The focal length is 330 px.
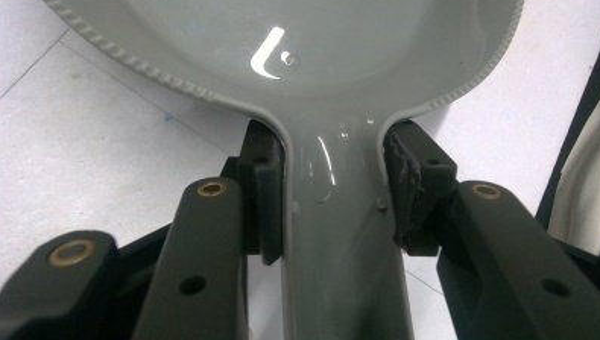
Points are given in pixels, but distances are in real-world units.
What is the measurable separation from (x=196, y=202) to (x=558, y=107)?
187 millimetres

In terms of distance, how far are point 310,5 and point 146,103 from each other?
69mm

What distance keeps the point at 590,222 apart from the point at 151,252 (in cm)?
28.1

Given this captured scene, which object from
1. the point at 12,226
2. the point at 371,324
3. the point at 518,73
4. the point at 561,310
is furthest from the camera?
the point at 518,73

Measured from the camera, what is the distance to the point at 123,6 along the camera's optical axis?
0.327 feet

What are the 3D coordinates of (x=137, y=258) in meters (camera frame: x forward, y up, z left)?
(0.070, -0.019, 0.034)

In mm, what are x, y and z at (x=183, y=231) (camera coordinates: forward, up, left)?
(64, -12, 23)

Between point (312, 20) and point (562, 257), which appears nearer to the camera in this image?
point (562, 257)

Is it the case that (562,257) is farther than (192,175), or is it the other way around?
(192,175)

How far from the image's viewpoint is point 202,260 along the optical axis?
58 mm

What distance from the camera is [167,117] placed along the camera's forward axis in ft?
0.387

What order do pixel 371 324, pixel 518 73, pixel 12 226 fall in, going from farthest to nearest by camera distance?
pixel 518 73, pixel 12 226, pixel 371 324

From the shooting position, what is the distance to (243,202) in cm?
8.0

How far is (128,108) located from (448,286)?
0.372 ft

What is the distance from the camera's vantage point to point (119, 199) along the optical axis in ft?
0.360

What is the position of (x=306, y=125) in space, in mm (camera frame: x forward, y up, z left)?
(98, 13, -2)

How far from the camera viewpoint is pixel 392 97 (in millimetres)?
107

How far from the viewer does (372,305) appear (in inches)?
3.07

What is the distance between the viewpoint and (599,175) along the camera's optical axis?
0.788ft

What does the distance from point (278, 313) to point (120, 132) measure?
83mm

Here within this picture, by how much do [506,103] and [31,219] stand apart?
19.8 centimetres

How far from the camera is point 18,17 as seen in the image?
0.110 metres

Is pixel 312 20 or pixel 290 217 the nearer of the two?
pixel 290 217
